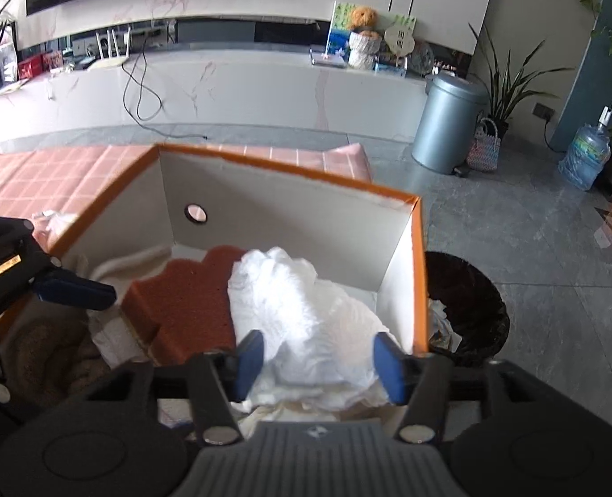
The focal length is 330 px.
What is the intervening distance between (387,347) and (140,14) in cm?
178.9

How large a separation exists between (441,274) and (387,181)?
2.242 feet

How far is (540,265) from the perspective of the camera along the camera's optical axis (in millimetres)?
996

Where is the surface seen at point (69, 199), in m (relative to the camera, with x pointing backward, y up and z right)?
(-0.357, 0.067, -0.311)

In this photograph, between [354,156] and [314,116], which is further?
[314,116]

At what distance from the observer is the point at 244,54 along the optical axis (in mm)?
1279

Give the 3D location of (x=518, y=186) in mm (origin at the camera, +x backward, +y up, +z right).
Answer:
(-1383, 315, 1037)

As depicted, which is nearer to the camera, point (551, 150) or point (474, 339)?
point (474, 339)

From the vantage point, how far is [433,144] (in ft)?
4.172

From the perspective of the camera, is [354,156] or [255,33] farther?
[255,33]

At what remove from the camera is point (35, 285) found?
4.84 inches

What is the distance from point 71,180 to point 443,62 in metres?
1.640

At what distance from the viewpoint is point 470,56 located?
1.352 m

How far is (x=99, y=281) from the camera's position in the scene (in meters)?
0.187

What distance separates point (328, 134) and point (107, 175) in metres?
1.162

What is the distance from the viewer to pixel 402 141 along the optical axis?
146.3 cm

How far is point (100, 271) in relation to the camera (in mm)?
190

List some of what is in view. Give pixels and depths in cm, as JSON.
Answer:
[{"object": "crumpled white cloth", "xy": [307, 316], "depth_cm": 14.4}, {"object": "black waste bin", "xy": [472, 312], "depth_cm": 58.0}, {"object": "pink checked worktop", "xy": [57, 178], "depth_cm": 38.7}]
